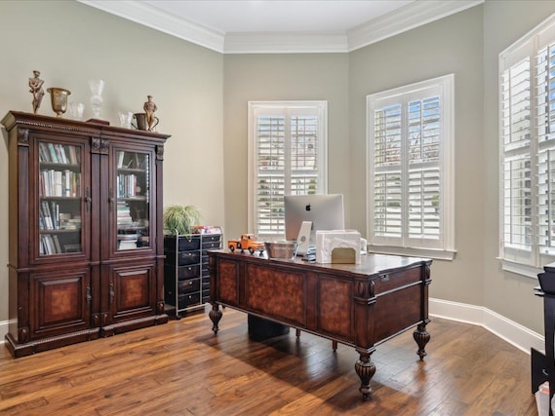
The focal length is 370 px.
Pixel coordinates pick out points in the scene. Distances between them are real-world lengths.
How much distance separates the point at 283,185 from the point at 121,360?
288cm

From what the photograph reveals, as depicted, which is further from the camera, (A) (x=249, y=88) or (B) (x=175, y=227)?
(A) (x=249, y=88)

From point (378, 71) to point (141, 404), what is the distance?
4318mm

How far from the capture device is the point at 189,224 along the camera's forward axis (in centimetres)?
427

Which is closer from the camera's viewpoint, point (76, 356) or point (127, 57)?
point (76, 356)

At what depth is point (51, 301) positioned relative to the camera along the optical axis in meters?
3.20

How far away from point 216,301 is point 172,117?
2.40m

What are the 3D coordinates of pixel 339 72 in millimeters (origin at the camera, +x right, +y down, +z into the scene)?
(842, -1827, 4932)

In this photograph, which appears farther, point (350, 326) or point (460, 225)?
point (460, 225)

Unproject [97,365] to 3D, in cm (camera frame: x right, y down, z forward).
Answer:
(-139, 122, 284)

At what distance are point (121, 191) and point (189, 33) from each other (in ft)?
7.68

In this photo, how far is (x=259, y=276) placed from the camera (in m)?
3.03

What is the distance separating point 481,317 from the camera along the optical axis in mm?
3740

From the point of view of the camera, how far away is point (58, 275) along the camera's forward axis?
3.24m

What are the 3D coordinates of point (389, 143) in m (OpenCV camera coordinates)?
(1.38, -0.79, 4.49)

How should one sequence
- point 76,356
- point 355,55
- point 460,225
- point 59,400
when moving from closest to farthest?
point 59,400 → point 76,356 → point 460,225 → point 355,55

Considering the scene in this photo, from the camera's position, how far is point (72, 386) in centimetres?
251

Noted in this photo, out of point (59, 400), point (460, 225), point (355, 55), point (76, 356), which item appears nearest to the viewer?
point (59, 400)

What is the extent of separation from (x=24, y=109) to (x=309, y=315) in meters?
3.20

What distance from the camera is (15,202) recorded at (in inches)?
123

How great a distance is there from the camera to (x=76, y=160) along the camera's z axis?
3395 mm

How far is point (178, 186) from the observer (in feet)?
15.1

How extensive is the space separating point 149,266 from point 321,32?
144 inches
